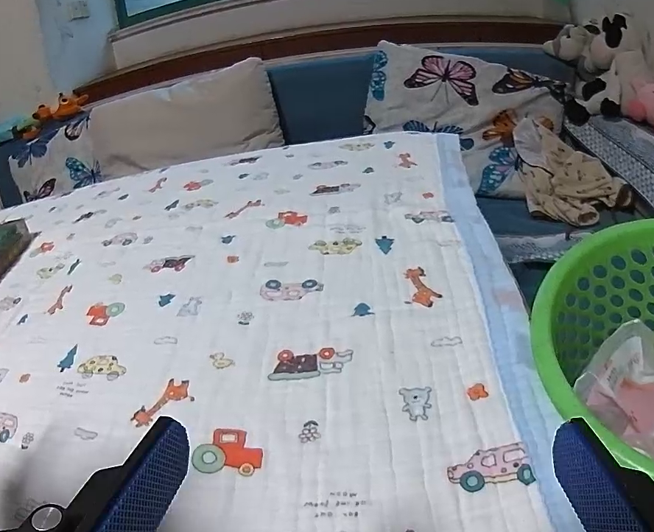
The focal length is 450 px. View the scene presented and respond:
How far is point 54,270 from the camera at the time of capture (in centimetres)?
49.5

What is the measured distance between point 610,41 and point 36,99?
2.025 metres

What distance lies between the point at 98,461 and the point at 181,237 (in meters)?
0.289

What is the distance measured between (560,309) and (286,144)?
1.214 metres

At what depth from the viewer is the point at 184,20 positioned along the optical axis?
1836 millimetres

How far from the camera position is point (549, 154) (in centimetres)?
107.3

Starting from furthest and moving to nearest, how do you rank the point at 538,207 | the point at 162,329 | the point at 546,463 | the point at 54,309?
the point at 538,207
the point at 54,309
the point at 162,329
the point at 546,463

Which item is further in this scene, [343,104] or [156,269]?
[343,104]

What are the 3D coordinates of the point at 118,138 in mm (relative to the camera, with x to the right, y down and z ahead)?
(-654, -402, 1279)

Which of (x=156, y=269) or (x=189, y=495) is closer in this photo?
(x=189, y=495)

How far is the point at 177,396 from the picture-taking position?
11.52 inches

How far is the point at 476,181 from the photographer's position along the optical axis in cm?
112.1

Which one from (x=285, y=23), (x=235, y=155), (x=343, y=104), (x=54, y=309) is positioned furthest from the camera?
(x=285, y=23)

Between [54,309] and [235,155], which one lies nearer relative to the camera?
[54,309]

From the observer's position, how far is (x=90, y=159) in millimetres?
1331

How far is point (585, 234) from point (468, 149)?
0.419m

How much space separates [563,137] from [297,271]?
1.197 m

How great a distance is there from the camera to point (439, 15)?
1.771 m

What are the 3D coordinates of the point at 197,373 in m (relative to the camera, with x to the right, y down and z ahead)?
(-0.093, 0.075, 0.309)

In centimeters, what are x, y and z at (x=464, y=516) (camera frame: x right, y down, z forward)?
(6.6, 12.4, 19.3)

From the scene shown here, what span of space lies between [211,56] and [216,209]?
4.287 feet

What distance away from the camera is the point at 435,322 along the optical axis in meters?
0.318

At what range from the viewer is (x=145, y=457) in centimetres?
8.8
